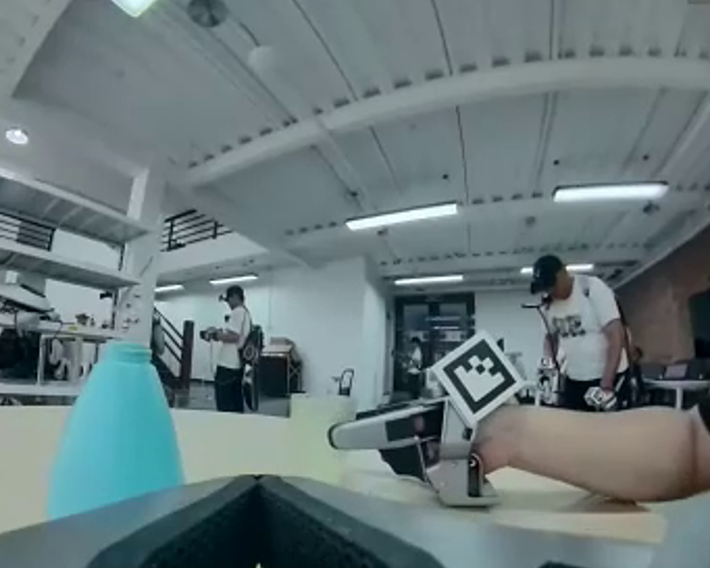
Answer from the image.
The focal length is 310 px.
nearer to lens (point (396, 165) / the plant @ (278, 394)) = not visible
container pixel = (115, 427)
viewer distance to point (359, 102) = 2.39 metres
